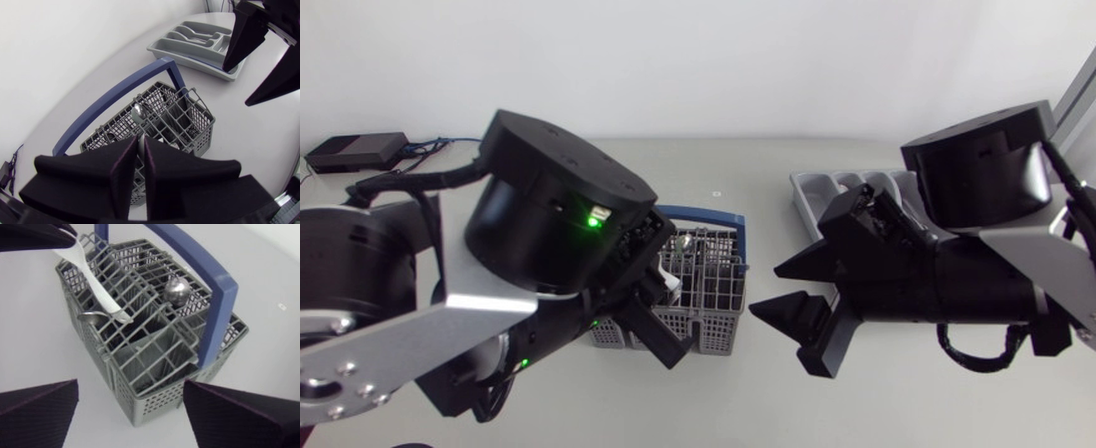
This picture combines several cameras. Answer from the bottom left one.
the silver spoon at pixel (x=175, y=289) width (real): 3 cm
depth to the silver spoon at pixel (x=175, y=289): 24 cm
estimated depth of the basket at pixel (x=163, y=359): 21 cm
the blue handle at pixel (x=168, y=237) distance from lens: 17 cm
